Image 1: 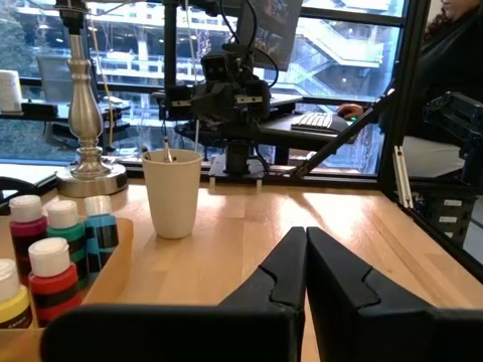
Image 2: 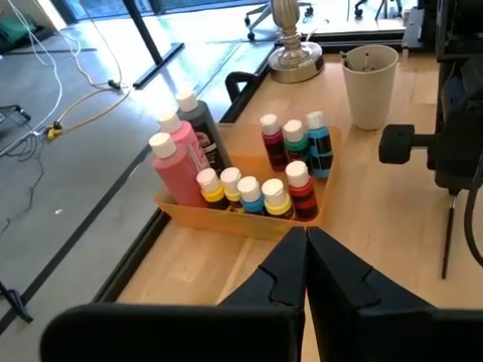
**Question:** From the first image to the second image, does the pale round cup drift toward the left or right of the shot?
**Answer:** Right.

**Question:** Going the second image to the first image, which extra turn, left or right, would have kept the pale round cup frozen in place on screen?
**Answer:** Left.

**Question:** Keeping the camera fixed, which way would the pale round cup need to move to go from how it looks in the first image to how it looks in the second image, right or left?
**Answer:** Right.

